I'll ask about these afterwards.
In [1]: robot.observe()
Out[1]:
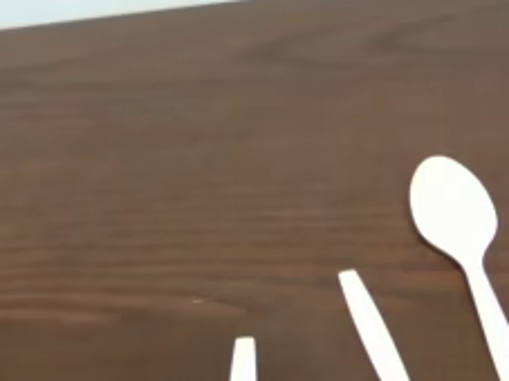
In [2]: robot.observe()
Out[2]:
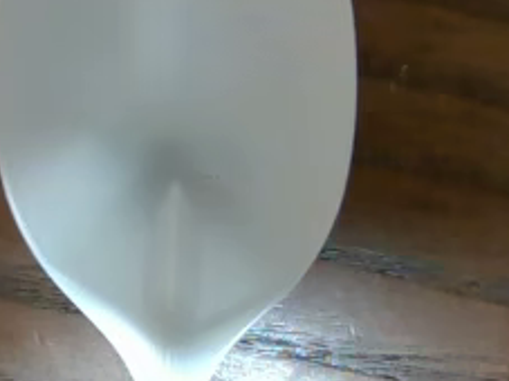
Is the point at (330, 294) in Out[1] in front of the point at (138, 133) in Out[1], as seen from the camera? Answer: yes
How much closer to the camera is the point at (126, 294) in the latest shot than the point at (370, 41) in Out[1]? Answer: 431 millimeters
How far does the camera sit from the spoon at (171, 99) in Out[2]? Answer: roughly 79 millimeters
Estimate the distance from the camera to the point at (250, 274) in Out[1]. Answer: roughly 346 millimeters
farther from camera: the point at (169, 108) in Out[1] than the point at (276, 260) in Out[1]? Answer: yes
